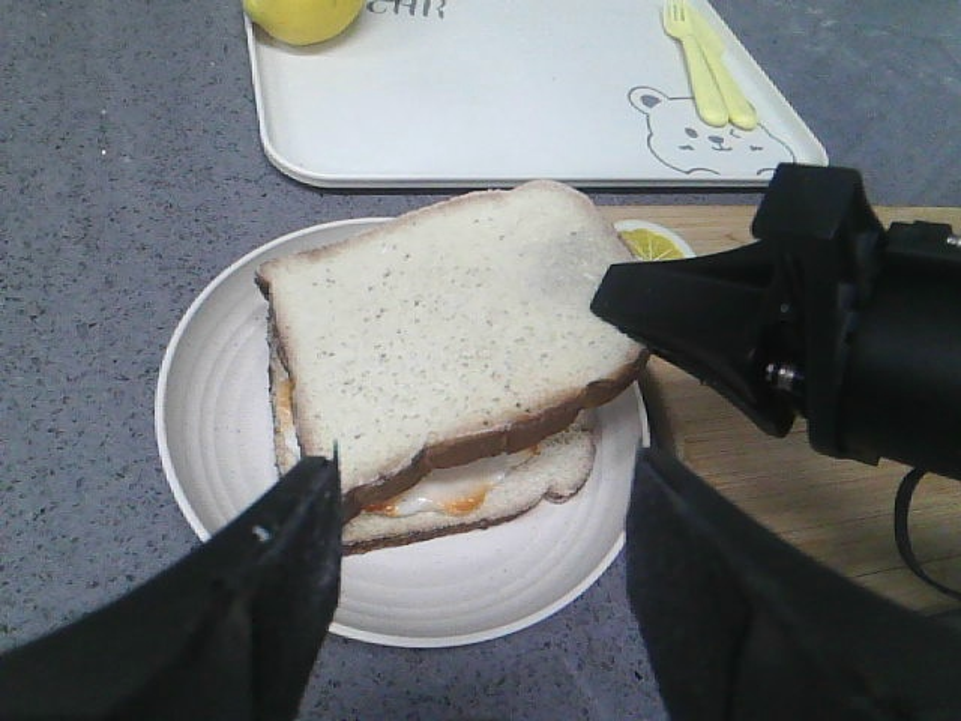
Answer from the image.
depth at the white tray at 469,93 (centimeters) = 47.9
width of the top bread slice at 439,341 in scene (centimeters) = 11.6
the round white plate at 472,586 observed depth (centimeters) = 27.7
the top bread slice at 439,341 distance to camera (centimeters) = 26.7
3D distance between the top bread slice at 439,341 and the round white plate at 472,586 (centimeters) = 9.3
